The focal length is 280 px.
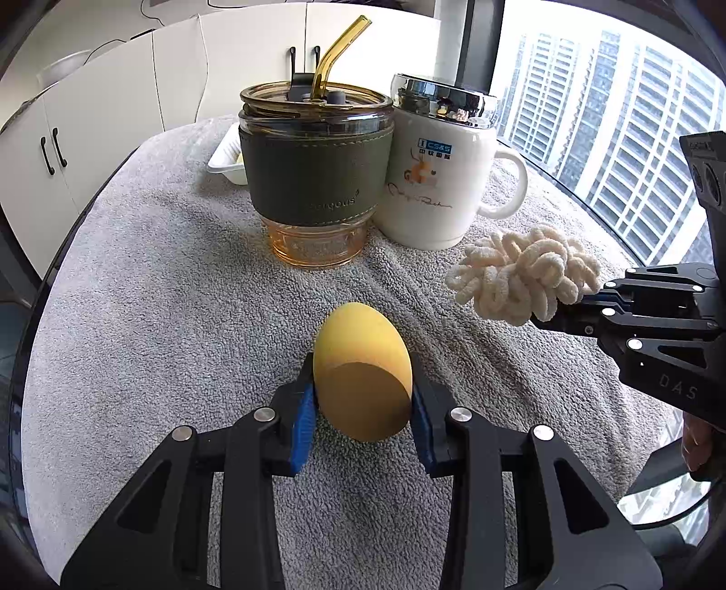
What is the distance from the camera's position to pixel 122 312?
146 mm

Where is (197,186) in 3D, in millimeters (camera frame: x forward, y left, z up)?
(258, 182, 116)

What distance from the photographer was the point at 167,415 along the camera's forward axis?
0.358ft

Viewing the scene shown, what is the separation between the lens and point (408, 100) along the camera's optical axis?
0.140 meters

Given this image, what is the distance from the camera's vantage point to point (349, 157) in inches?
4.85

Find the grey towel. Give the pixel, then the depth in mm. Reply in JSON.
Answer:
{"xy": [150, 318], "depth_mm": 145}

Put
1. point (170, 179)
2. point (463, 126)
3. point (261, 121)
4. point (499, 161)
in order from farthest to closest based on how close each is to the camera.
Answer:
point (499, 161) → point (170, 179) → point (463, 126) → point (261, 121)

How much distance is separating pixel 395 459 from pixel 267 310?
108 mm

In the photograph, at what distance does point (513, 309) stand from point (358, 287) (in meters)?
0.096

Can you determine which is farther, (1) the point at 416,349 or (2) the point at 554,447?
(1) the point at 416,349

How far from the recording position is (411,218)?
187 mm

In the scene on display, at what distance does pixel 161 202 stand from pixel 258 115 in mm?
212

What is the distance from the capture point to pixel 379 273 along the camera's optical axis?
0.603 ft

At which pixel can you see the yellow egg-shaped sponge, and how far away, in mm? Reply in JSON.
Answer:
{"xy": [363, 372], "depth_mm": 90}

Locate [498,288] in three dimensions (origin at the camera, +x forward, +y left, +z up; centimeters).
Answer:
(10.9, -5.9, 0.1)

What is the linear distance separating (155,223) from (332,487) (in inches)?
10.34

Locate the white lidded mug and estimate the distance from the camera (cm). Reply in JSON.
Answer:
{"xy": [437, 177], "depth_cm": 16.0}

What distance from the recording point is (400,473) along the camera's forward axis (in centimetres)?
10.5

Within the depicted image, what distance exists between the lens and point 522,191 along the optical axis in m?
0.180

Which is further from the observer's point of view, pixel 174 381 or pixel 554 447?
pixel 174 381
